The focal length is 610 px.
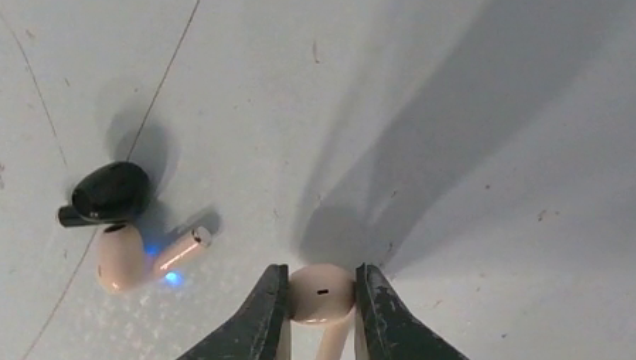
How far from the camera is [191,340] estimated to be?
174 millimetres

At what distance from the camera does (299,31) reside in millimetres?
132

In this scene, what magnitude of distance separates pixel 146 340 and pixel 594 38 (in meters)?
0.142

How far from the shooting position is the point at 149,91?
14.6 cm

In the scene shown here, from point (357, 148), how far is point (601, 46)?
0.178 ft

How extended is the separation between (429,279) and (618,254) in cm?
4.3

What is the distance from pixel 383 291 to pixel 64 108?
92 millimetres

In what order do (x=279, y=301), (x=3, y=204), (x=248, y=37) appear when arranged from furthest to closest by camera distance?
(x=3, y=204) → (x=248, y=37) → (x=279, y=301)

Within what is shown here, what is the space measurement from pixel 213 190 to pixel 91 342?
0.070 m

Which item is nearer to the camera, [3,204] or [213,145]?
[213,145]

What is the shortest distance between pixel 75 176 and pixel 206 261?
0.041m

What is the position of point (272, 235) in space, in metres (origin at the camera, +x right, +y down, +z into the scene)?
(-0.011, 0.014, 0.154)

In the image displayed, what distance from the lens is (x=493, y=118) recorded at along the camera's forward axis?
13.0cm

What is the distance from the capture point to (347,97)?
13.6 cm

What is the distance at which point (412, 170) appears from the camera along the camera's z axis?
0.139m

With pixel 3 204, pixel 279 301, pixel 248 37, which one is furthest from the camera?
pixel 3 204

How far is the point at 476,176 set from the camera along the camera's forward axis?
0.136 metres

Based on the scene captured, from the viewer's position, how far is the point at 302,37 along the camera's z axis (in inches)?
5.22

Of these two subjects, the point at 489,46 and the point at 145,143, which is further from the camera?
the point at 145,143

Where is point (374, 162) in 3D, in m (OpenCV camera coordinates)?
(0.013, -0.004, 0.140)

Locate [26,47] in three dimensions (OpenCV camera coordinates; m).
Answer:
(-0.070, -0.032, 0.149)

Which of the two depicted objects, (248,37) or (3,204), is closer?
(248,37)

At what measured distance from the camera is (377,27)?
128 mm
